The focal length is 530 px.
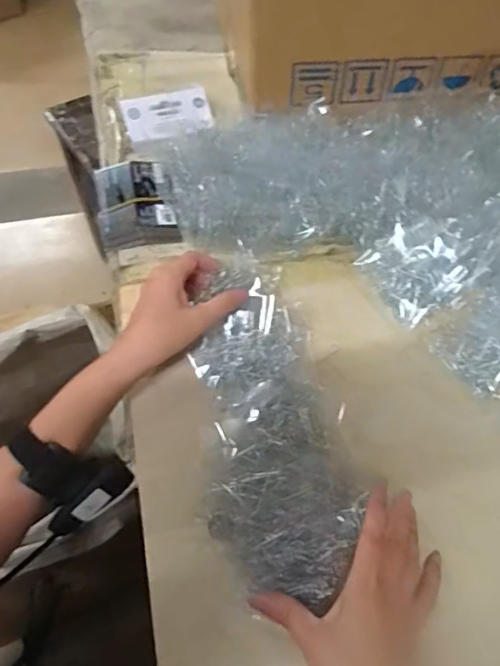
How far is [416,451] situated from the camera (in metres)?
0.451

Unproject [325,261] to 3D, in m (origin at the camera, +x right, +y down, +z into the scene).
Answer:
(0.083, -0.076, 0.553)

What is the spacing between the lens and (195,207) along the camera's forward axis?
543 mm

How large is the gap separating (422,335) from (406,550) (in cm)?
20.6

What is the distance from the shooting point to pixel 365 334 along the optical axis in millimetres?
509

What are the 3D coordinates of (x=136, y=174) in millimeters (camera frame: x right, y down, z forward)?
(-116, -168, 578)

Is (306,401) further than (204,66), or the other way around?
(204,66)

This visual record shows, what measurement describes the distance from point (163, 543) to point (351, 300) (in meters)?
0.281

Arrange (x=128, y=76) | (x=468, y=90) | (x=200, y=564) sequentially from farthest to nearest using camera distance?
(x=128, y=76) > (x=468, y=90) > (x=200, y=564)

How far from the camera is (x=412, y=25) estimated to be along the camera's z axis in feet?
1.773

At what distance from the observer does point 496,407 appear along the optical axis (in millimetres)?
462

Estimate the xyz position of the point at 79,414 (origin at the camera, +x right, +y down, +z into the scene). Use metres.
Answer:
(-0.127, 0.063, 0.424)

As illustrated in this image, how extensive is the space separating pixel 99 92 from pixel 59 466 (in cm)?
48.2

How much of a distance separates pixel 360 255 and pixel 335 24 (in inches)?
9.37

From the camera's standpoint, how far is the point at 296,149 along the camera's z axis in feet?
1.846

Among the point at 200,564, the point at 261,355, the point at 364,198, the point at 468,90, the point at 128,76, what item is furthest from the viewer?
the point at 128,76

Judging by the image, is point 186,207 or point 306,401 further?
point 186,207

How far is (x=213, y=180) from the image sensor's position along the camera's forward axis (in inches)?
21.09

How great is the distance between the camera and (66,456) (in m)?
0.421

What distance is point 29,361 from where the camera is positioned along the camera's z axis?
704 millimetres

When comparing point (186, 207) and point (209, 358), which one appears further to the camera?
point (186, 207)

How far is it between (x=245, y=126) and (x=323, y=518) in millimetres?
419

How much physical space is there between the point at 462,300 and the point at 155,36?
572 mm
